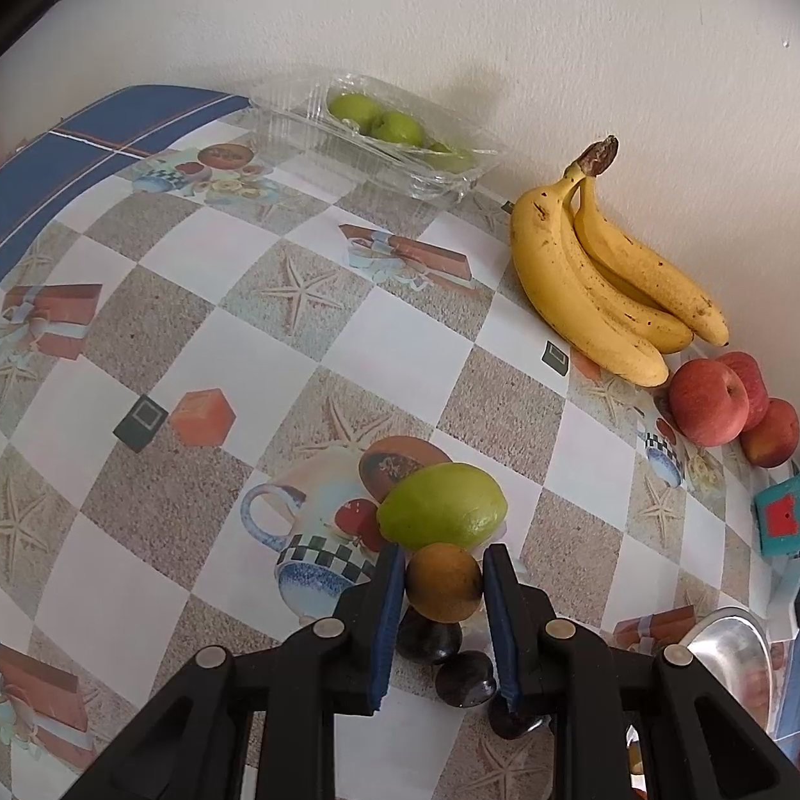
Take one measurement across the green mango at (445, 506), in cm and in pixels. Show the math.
Real span ≈ 5.3 cm
Edge pixels: (379, 507), (507, 506)
Span in pixels = √((507 - 379)² + (507 - 506)²) = 128 px
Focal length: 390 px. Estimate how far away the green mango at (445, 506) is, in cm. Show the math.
Depth = focal length · real span / span in pixels = 390 · 5.3 / 128 = 16.1 cm
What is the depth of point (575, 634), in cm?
7.4
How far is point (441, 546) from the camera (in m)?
0.123
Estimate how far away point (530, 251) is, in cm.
23.4
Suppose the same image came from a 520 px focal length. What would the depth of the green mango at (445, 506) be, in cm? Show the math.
Depth = focal length · real span / span in pixels = 520 · 5.3 / 128 = 21.5 cm
